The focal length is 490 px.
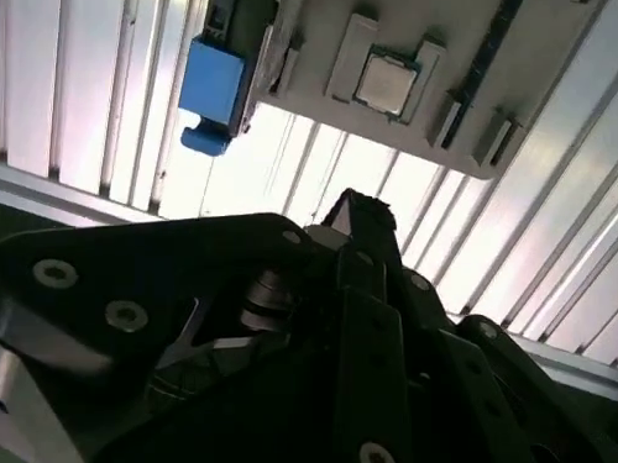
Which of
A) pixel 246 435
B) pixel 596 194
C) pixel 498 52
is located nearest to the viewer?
pixel 246 435

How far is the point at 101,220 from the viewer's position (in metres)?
0.408

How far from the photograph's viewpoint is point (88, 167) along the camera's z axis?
0.389 meters

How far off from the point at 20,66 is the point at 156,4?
112 mm

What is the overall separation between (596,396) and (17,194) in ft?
1.819

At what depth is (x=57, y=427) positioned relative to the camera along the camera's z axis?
0.069 metres

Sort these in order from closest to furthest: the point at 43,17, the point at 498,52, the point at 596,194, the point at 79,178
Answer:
1. the point at 498,52
2. the point at 43,17
3. the point at 596,194
4. the point at 79,178

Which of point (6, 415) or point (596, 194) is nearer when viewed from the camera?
point (6, 415)

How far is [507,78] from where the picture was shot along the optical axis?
0.321 m

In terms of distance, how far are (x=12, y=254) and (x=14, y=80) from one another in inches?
13.63

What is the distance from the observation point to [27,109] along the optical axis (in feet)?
1.215

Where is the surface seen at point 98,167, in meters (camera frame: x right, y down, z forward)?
(-0.163, -0.050, 0.388)

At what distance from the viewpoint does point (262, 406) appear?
2.89 inches

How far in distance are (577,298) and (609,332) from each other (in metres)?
0.052

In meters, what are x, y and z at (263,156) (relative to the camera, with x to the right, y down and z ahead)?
(-0.033, -0.056, 0.372)

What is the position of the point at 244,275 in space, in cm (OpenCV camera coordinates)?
(-1.4, 1.0, 10.6)

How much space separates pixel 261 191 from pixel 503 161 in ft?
0.589

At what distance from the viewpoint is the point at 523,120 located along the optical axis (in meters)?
0.335

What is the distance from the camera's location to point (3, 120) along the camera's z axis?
37.7 centimetres

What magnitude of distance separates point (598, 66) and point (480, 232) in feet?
0.465

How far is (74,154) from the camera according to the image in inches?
15.14

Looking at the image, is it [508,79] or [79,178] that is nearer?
[508,79]

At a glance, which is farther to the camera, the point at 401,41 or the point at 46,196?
the point at 46,196
